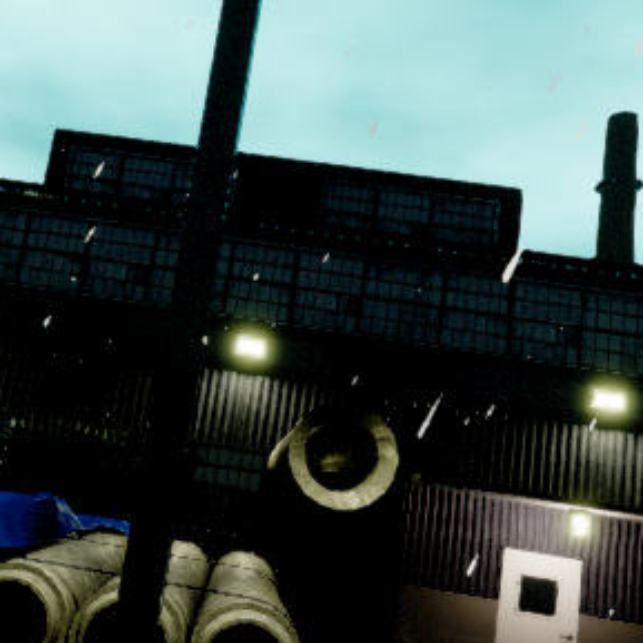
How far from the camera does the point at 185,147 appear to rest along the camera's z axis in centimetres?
1658

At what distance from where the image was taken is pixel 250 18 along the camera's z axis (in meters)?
3.51

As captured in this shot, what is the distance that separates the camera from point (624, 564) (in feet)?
47.8

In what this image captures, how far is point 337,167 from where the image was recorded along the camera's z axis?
16.9 metres

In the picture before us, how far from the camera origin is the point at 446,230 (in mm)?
16976

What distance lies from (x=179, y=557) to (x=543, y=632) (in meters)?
8.43

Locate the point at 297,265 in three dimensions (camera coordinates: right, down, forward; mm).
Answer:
(-540, -1006, 13232)

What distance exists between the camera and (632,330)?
13.7m

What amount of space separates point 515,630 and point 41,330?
10.5 m

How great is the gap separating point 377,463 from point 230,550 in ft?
18.0

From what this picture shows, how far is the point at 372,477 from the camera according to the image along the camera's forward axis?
7229mm

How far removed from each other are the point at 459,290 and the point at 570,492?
392 cm

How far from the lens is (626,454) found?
42.6 ft

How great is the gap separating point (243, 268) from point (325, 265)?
1.51m

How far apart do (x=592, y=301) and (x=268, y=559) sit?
7.36 meters

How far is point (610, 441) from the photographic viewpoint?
1300cm

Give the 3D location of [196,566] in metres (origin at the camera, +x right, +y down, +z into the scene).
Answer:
(-1.79, 3.44, 9.70)

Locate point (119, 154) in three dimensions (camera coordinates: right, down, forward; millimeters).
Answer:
(-4868, -3948, 16496)

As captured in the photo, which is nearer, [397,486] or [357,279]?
[397,486]
